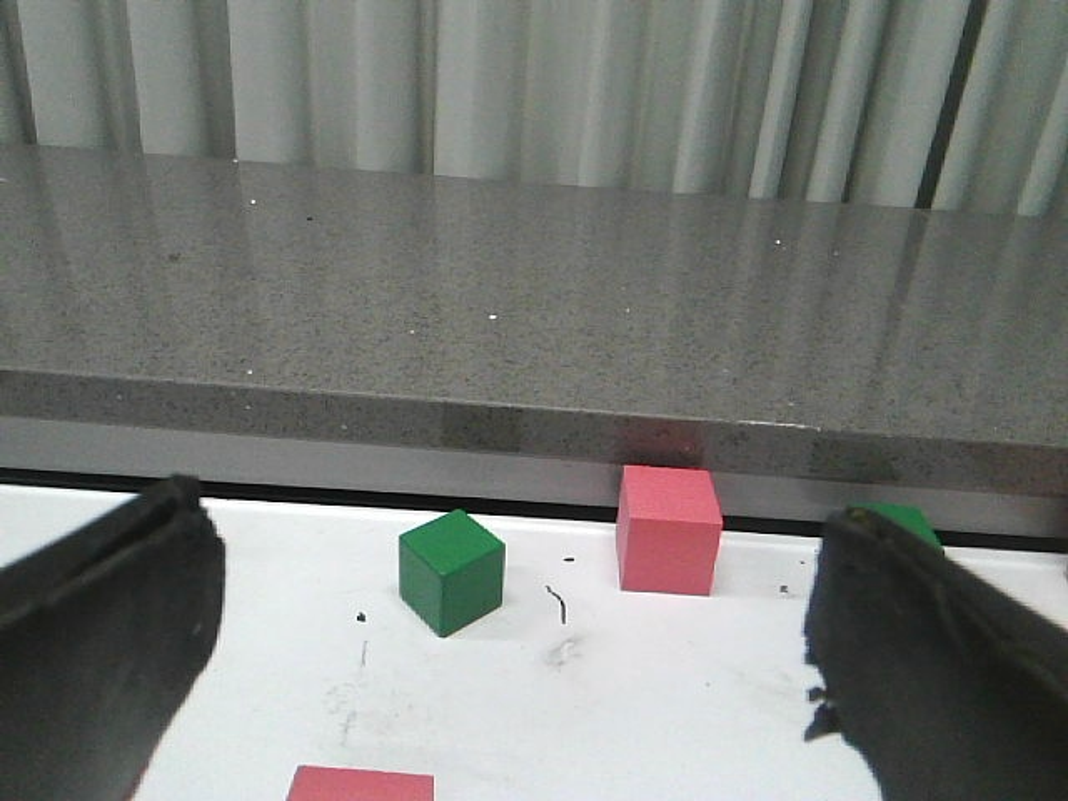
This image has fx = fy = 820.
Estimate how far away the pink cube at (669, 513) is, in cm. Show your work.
Actual span ≈ 8.1 cm
Edges: (665, 591), (672, 469)
Span in the image = sqrt((672 - 665)^2 + (591 - 469)^2) = 122 px
Depth = focal length * actual span / span in the image = 820 * 8.1 / 122 = 54.4 cm
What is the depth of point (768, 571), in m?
0.570
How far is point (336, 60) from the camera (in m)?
1.090
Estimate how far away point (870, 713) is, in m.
0.089
